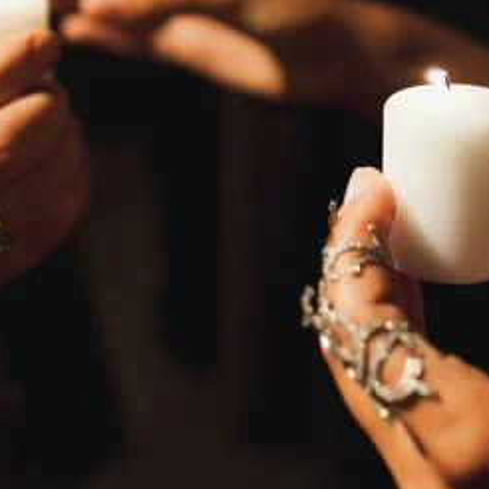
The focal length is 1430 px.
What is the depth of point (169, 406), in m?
0.82
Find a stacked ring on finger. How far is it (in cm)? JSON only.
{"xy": [366, 334], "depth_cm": 40.5}
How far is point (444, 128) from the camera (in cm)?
41.3
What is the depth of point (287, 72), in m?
0.58
